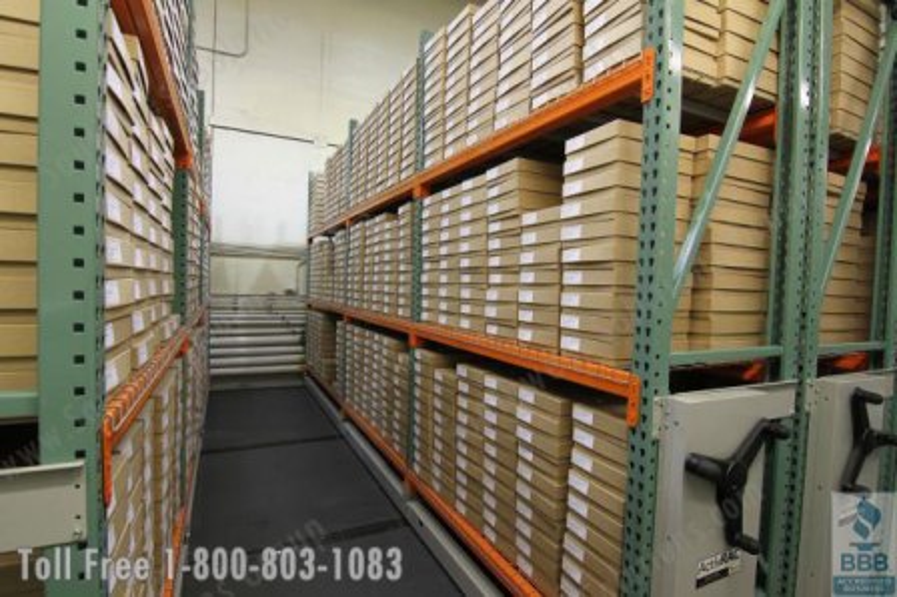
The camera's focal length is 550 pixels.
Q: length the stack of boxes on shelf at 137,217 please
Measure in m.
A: approx. 0.78 metres
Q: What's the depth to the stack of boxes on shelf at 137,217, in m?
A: approx. 1.21 metres
